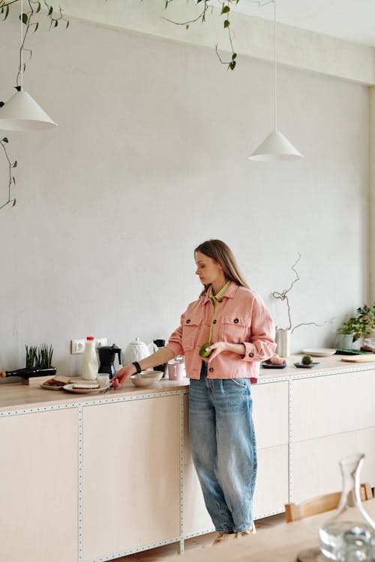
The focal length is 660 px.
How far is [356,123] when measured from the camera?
16.0 ft

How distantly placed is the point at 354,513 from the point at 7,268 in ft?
7.94

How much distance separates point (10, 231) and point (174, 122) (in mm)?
1220

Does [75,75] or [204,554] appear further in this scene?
[75,75]

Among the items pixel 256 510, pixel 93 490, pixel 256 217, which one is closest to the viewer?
pixel 93 490

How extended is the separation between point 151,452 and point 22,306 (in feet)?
3.26

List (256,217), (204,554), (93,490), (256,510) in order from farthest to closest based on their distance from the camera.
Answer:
(256,217) → (256,510) → (93,490) → (204,554)

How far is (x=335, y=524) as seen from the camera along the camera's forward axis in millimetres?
1394

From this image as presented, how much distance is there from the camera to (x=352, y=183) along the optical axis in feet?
16.0

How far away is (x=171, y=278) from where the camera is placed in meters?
3.95

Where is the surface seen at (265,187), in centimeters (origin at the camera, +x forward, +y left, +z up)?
(439, -52, 62)

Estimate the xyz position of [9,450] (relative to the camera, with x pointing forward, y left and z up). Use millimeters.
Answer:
(2771, 744, -709)

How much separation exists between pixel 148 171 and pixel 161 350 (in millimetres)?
1121

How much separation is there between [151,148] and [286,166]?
1079 mm

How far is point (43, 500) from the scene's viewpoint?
2857mm

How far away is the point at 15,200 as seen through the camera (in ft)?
11.1

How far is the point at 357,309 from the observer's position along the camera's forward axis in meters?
4.88

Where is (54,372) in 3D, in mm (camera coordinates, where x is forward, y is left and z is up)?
(3395, 681, -470)

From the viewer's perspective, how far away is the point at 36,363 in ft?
11.1

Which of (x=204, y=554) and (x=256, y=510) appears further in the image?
(x=256, y=510)

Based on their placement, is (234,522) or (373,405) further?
(373,405)

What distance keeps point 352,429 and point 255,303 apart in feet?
4.26

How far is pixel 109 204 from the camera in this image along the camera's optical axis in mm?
3713
